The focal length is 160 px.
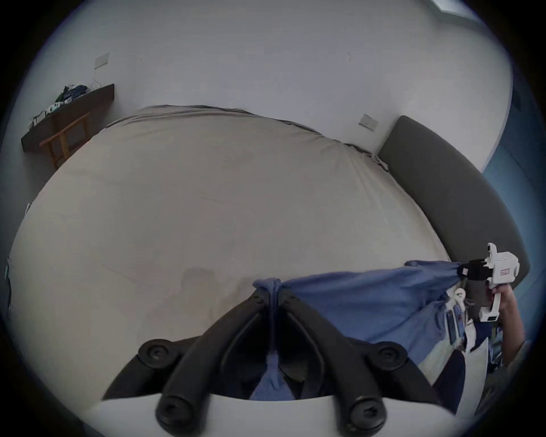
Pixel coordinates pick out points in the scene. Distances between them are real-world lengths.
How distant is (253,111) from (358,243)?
102.6 cm

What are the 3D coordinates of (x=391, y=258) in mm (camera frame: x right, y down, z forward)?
(365, 122, 404)

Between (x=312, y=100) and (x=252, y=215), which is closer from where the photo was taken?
(x=252, y=215)

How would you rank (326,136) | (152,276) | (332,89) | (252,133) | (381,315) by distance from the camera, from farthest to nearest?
(326,136) > (332,89) > (252,133) > (381,315) > (152,276)

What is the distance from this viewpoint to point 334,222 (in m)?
0.430

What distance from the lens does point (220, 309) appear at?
217mm

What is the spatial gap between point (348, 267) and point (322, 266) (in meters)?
0.073

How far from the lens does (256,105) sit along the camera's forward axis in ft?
2.980

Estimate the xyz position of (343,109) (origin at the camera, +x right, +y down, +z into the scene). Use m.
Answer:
(0.519, -0.802, 0.939)

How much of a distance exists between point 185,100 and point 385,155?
63.34 inches

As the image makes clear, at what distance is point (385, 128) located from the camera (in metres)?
1.027

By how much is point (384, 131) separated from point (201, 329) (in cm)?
164.6

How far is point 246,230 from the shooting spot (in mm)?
332

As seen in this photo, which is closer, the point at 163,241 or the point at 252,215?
the point at 163,241

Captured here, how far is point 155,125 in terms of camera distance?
548mm

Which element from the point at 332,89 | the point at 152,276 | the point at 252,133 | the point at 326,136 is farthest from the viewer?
the point at 326,136

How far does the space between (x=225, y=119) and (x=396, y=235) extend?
97.7 cm

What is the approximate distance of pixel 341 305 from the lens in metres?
0.254

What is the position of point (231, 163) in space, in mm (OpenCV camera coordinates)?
(-130, -173, 474)

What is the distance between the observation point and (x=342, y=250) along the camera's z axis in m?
0.369

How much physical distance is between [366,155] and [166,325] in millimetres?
1536

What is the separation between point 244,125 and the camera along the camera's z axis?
0.750 metres

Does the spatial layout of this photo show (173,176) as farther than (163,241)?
Yes
